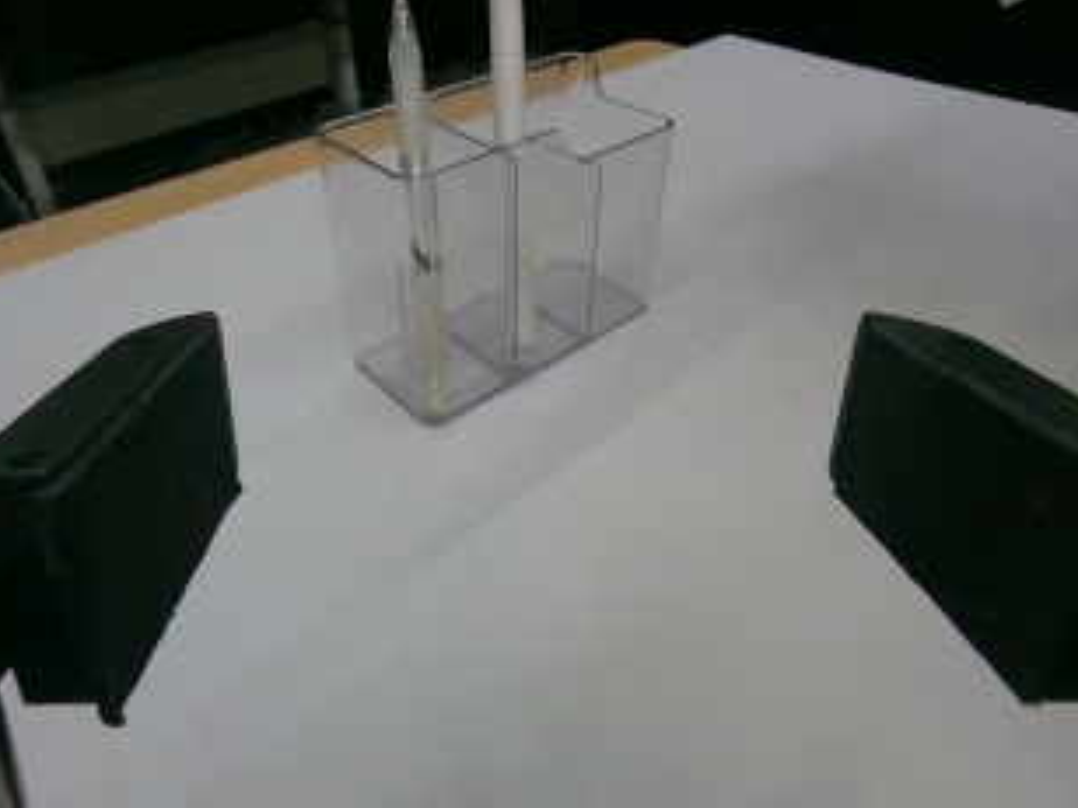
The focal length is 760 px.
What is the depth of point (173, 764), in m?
0.195
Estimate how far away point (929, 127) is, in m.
0.504
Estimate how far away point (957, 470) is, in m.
0.082
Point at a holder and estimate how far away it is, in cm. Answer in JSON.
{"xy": [533, 215], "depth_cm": 26.7}
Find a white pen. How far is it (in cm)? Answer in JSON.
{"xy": [425, 330], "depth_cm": 26.7}
